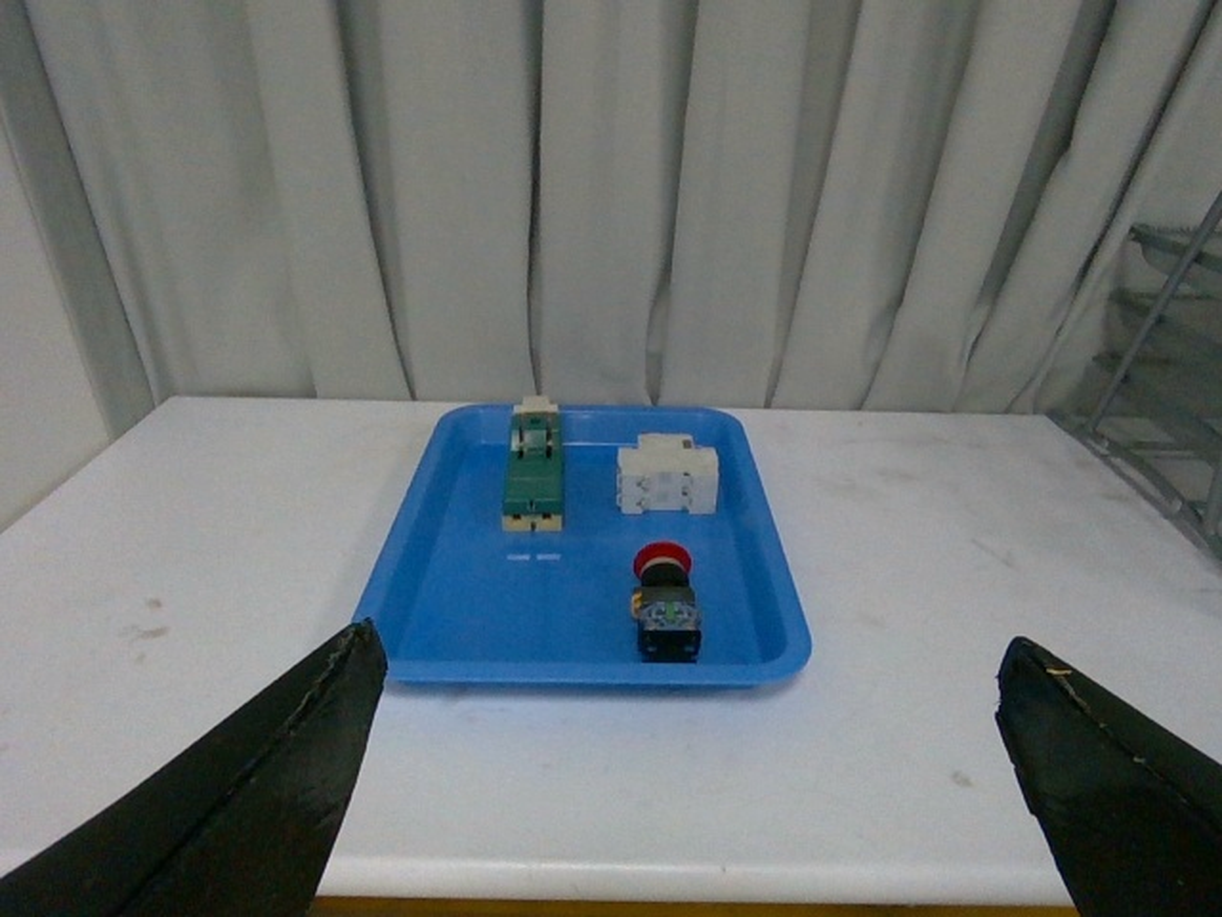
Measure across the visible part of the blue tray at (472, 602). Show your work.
Physical size ≈ 25.6 cm
Opposite edges: (387, 544), (780, 548)
Size in the image = √((780 − 387)² + (548 − 544)²) = 393 px
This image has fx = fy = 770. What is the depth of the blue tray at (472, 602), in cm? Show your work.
Depth = focal length × physical size ÷ size in the image = 770 × 25.6 ÷ 393 = 50.2 cm
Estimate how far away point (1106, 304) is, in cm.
67.8
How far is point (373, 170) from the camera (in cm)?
62.0
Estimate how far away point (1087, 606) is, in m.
0.507
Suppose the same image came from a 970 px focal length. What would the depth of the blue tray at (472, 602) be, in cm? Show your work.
Depth = focal length × physical size ÷ size in the image = 970 × 25.6 ÷ 393 = 63.2 cm
